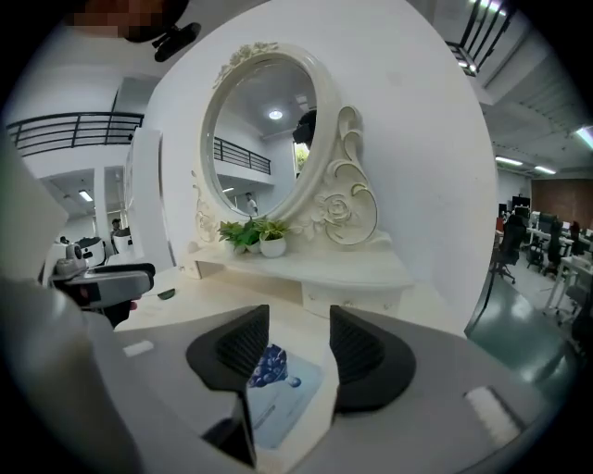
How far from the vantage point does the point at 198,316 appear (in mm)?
252

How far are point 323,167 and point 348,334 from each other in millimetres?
301

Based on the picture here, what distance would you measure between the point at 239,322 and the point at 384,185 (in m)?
0.337

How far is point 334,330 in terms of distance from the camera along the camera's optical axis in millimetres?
89

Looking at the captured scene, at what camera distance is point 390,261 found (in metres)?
0.235

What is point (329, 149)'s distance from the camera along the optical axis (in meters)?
0.269

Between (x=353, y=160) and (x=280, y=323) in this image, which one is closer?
(x=280, y=323)

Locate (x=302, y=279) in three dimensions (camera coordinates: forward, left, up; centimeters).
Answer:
(22.5, -1.1, -6.9)

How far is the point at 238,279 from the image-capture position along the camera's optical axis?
16.68 inches

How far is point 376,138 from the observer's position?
0.808ft

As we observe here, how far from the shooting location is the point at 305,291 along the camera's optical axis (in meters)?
0.249

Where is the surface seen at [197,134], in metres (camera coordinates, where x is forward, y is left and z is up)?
(0.430, 0.403, 0.425)

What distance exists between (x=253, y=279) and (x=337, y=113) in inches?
19.26

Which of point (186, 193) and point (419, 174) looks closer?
point (419, 174)

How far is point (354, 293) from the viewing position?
20.9cm

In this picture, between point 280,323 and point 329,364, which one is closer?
point 329,364

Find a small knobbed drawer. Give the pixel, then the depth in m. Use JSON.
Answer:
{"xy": [347, 299], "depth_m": 0.214}

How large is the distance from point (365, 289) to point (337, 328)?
12.0 cm
